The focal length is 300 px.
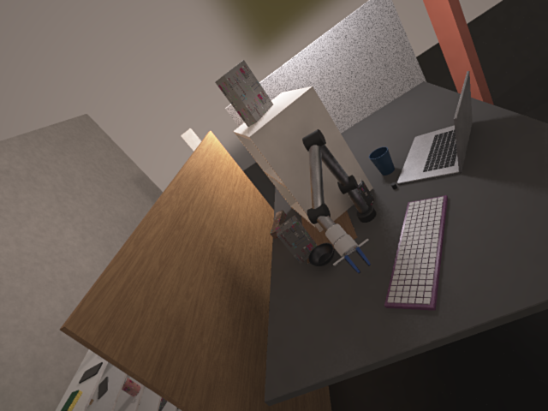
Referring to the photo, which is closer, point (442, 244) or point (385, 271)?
point (442, 244)

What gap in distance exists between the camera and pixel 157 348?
0.880 meters

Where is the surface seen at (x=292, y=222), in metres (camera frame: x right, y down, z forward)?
(0.072, 0.065, 1.179)

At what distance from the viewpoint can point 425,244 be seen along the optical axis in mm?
911

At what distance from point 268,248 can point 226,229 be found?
0.430 metres

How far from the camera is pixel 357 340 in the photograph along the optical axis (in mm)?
825

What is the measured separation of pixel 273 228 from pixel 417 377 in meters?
0.994

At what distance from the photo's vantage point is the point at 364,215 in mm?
1166

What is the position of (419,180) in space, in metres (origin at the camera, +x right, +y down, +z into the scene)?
(0.563, -0.098, 1.174)

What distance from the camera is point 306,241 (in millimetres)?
1195

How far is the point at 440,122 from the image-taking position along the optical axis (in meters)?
1.411

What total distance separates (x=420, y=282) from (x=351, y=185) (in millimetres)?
415

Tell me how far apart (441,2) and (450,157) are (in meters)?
1.675

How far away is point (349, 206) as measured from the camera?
52.15 inches

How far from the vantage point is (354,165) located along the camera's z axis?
1274 millimetres

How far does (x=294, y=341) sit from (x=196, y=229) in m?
0.660

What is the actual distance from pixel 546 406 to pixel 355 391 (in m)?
0.773

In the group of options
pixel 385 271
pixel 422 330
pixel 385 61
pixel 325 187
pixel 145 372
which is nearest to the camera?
pixel 422 330

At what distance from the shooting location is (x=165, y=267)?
107.3cm

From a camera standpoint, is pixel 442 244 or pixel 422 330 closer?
pixel 422 330

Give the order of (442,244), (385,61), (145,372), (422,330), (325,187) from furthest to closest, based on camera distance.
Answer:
1. (385,61)
2. (325,187)
3. (442,244)
4. (145,372)
5. (422,330)

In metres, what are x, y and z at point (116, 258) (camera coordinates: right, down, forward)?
(-0.478, 0.159, 0.915)

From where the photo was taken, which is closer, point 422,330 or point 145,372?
point 422,330
